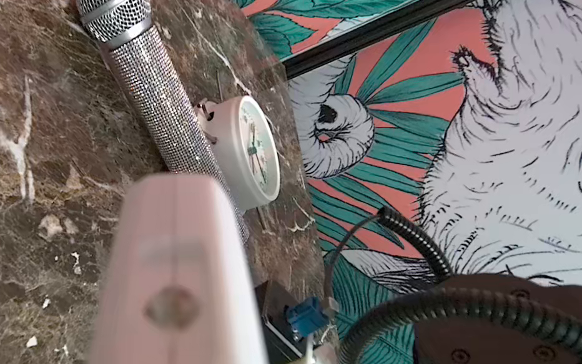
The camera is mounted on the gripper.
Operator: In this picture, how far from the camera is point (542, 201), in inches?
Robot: 30.6 in from the camera.
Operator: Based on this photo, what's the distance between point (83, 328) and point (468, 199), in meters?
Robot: Just about 0.719 m.
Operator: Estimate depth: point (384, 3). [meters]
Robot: Its depth is about 0.859 m.
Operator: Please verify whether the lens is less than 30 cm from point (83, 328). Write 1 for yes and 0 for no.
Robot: 1
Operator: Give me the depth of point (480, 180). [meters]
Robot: Looks like 0.809 m.
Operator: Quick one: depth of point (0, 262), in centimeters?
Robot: It's 17.3 cm away.
